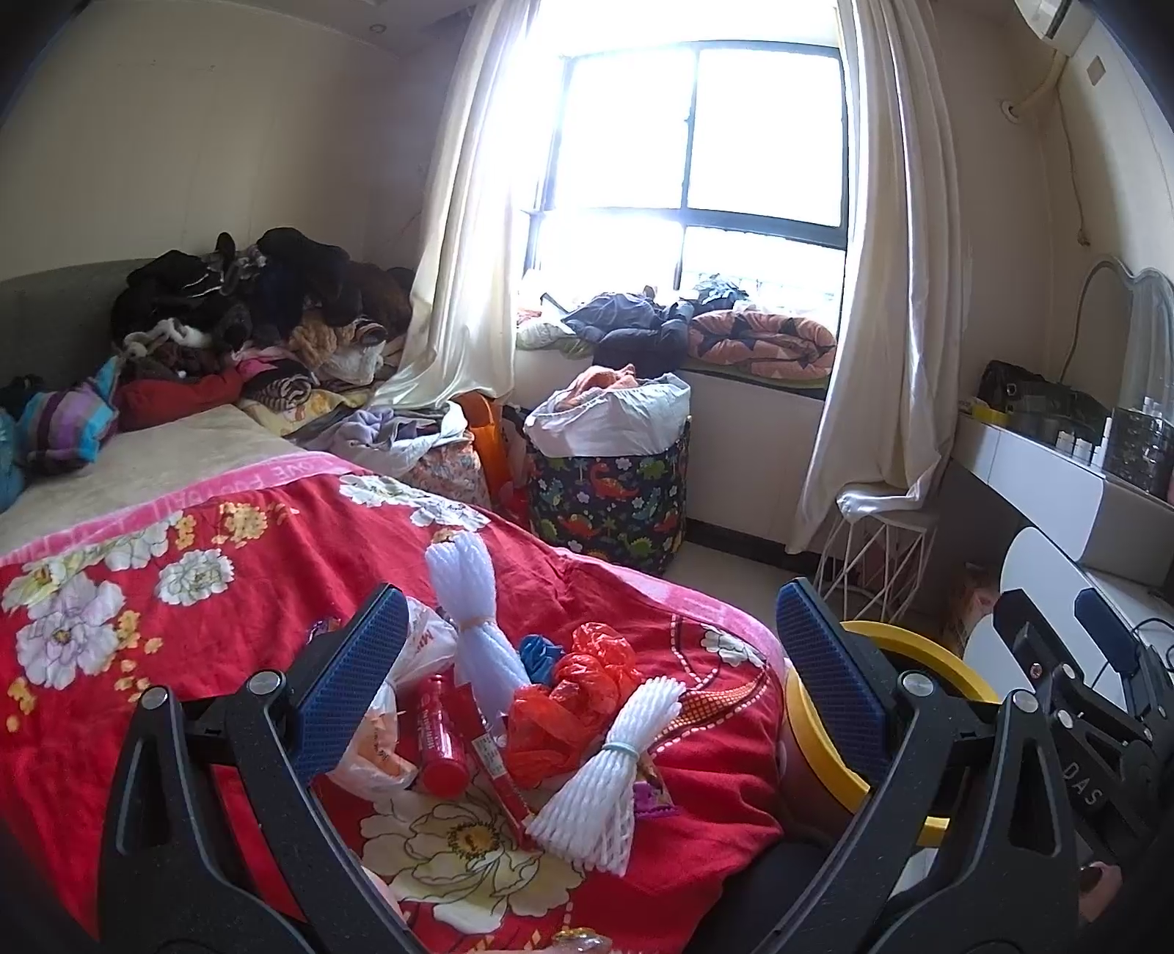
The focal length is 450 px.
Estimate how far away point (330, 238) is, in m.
2.02
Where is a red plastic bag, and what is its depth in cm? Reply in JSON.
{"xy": [552, 726], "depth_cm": 23.5}
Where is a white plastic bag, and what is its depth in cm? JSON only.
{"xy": [621, 422], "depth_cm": 125.2}
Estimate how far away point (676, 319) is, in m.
1.55
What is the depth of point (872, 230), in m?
1.02
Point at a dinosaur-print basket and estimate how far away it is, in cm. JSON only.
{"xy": [609, 508], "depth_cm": 132.5}
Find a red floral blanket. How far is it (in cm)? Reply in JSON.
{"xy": [213, 594], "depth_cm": 33.6}
